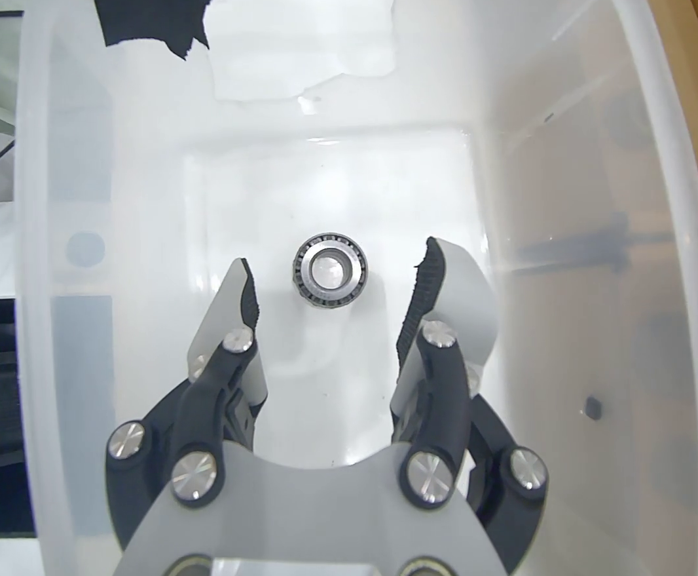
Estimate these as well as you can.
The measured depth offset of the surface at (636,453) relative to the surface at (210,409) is 2 inches.
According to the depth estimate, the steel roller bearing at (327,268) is 6 inches from the camera.
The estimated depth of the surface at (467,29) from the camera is 4 inches.
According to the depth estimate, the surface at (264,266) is 7 inches from the camera.
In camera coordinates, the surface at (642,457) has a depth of 4 inches.
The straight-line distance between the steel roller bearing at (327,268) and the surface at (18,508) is 22 inches.
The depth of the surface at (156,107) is 5 inches.
